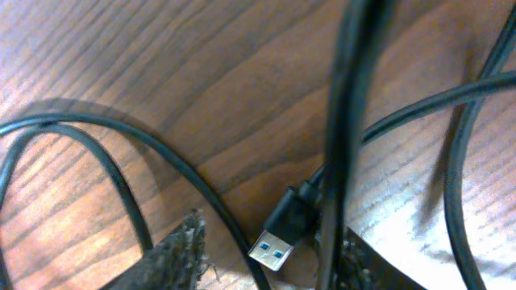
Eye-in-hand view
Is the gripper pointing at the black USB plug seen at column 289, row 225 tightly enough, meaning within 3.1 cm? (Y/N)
Y
